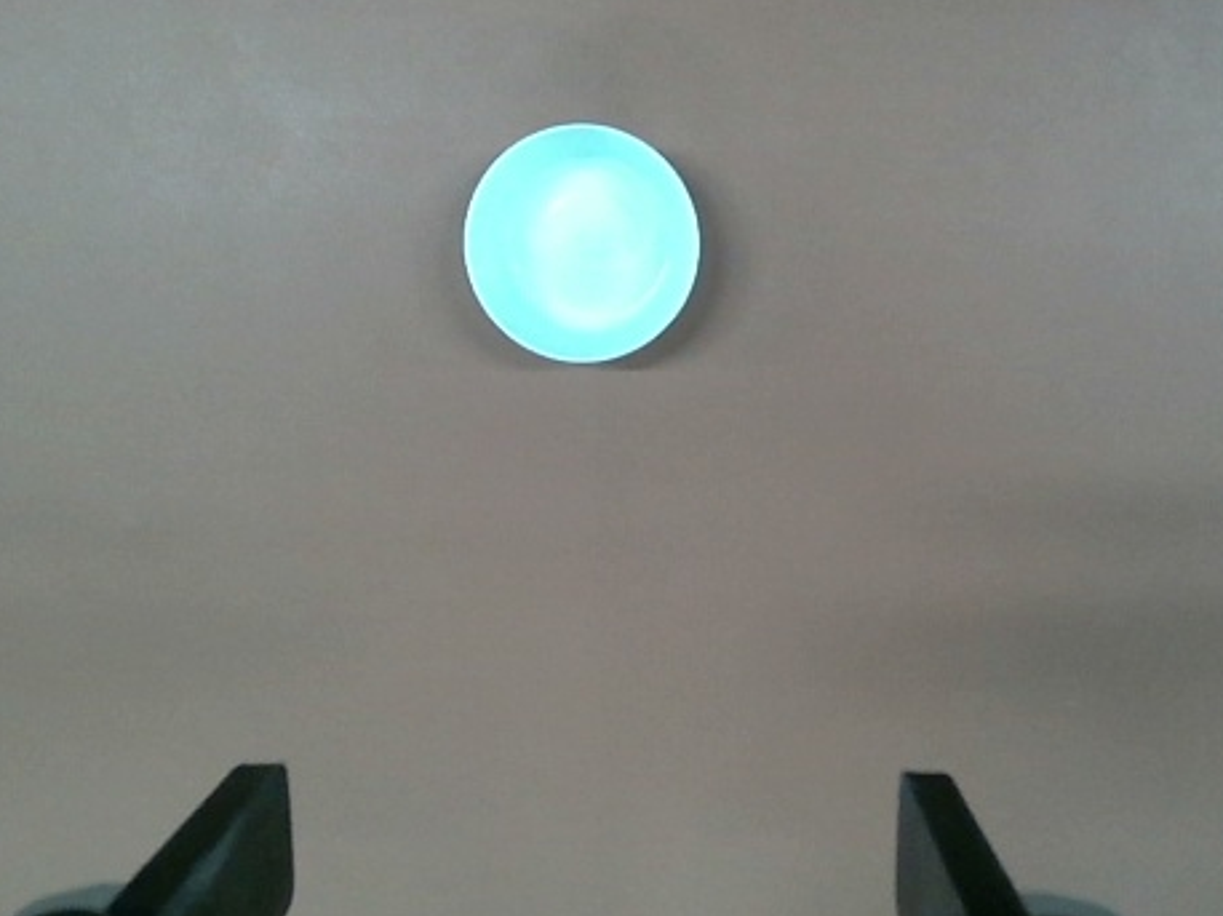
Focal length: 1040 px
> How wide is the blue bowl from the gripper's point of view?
about 4.8 in
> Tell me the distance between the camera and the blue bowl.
about 22.0 in
